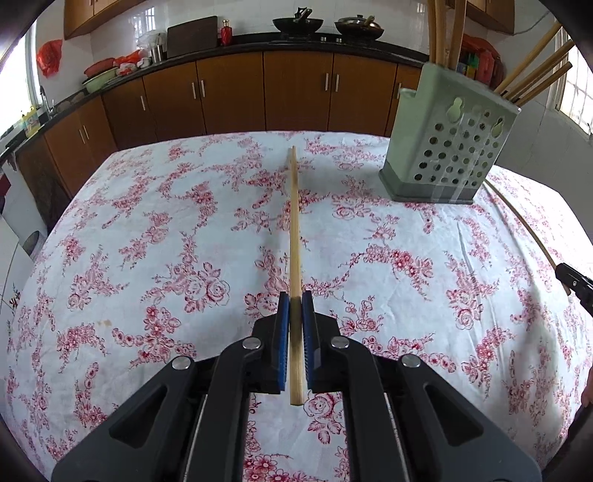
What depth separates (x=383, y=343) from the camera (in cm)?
12.5

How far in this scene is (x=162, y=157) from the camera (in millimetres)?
264

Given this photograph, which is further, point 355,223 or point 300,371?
point 355,223

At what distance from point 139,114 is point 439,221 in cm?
163.2

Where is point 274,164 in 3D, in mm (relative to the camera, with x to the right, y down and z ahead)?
(-23, -86, 245)

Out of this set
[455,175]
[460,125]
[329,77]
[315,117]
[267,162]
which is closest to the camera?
[460,125]

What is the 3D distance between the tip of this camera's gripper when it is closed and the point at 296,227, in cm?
5.4

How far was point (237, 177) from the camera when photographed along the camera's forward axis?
22.9 cm

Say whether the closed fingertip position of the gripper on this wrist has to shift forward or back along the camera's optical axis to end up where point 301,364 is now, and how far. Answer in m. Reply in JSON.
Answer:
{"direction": "back", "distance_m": 0.025}

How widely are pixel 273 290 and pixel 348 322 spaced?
5.3 centimetres

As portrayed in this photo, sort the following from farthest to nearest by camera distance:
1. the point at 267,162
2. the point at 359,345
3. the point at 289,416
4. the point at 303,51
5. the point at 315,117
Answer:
the point at 315,117 > the point at 303,51 > the point at 267,162 > the point at 289,416 > the point at 359,345

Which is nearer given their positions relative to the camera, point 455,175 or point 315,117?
point 455,175

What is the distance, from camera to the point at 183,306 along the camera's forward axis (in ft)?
0.45

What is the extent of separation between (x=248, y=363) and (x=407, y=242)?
0.527 feet

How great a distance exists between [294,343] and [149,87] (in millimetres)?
1536

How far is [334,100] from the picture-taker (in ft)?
3.66

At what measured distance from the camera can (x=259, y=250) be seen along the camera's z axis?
0.557 ft

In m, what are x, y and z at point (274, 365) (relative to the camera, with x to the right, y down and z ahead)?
(-0.007, 0.043, 0.071)

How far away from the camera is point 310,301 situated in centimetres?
10.9

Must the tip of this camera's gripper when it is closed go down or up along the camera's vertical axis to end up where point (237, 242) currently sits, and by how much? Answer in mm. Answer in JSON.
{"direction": "up", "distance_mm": 34}

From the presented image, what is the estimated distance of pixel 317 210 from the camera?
20.0 centimetres

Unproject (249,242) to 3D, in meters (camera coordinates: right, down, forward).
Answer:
(-0.036, 0.001, 0.174)

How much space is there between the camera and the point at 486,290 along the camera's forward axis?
0.475 feet

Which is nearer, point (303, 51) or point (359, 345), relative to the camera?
point (359, 345)

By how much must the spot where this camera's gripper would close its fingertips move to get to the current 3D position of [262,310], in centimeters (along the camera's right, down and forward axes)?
(-2.1, 0.9, 0.9)

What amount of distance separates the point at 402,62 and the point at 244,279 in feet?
4.64
